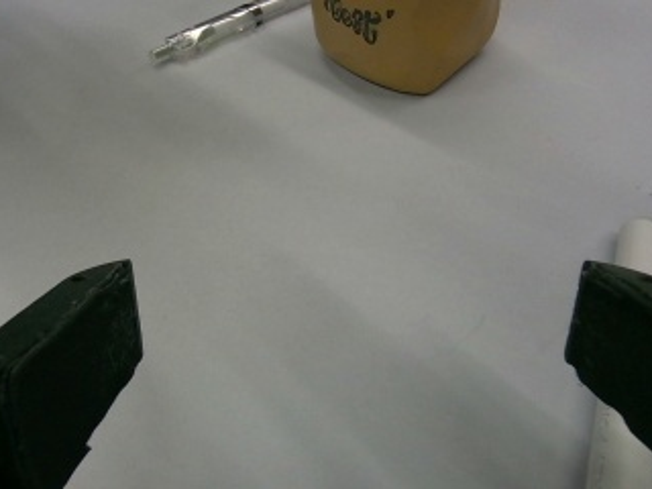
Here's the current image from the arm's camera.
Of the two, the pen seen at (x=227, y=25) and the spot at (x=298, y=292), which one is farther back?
pen seen at (x=227, y=25)
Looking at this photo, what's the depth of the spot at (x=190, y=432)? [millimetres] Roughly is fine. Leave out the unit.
131
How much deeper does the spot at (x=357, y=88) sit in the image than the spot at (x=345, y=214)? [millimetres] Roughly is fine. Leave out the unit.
40
